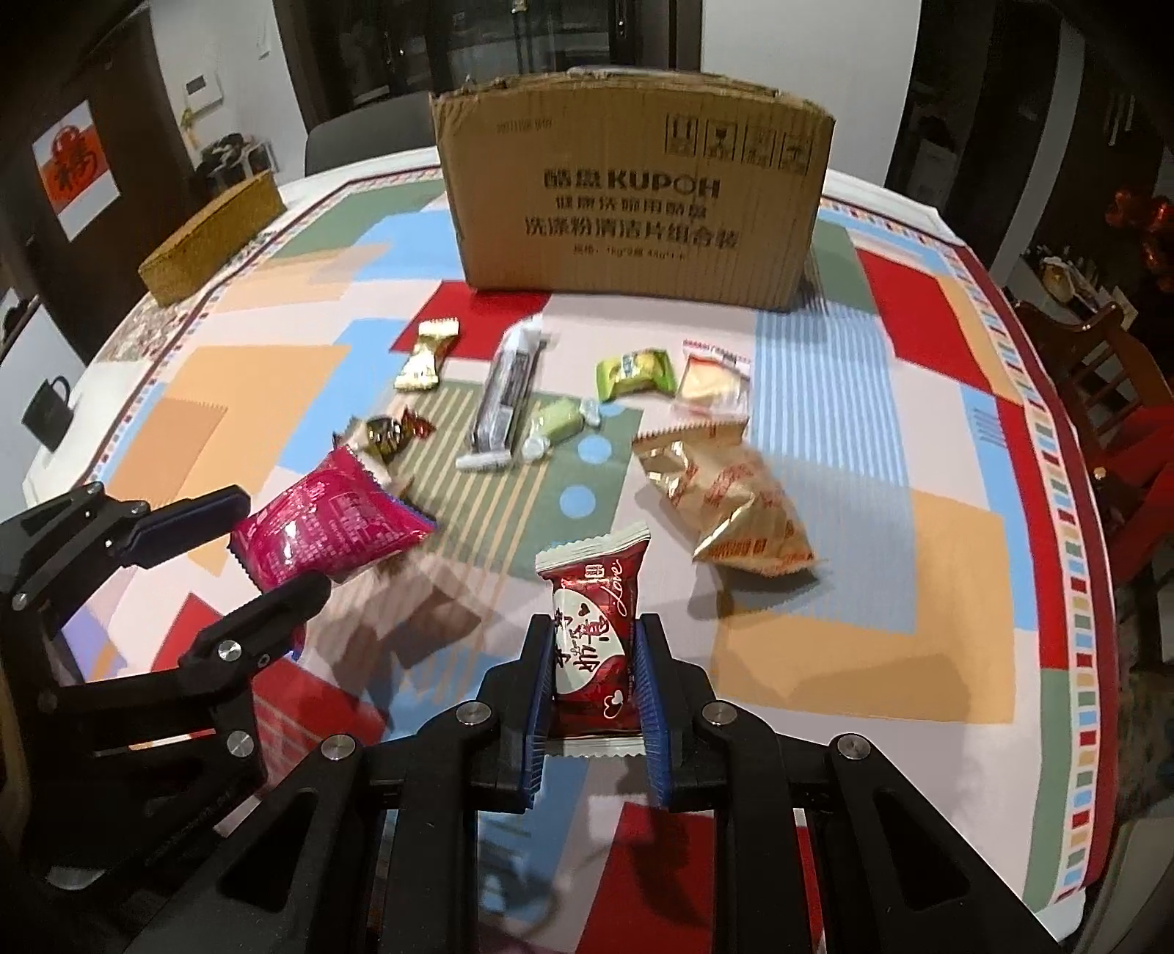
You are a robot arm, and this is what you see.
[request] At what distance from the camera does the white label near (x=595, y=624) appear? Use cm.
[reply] Approx. 11.0 cm.
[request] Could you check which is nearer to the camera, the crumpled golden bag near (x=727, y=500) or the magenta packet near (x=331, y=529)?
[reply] The magenta packet.
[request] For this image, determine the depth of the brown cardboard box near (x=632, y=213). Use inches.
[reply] Approx. 9.1 in.
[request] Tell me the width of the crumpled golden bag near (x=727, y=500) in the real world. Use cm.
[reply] Approx. 4.2 cm.
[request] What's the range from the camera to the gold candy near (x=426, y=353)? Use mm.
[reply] Approx. 263 mm.
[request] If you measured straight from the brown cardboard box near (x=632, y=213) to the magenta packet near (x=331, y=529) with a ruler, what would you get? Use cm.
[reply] Approx. 23.7 cm.
